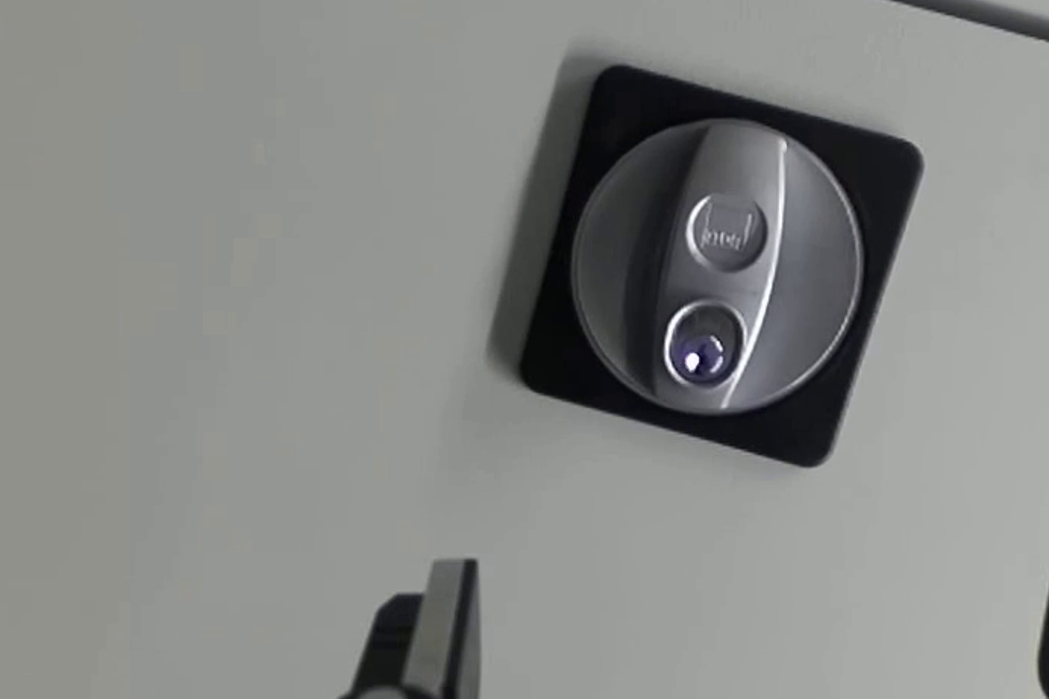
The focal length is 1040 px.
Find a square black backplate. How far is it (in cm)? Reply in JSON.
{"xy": [645, 102], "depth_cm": 26.5}
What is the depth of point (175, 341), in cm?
28.7
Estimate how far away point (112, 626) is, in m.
0.301
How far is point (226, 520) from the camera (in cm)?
29.4
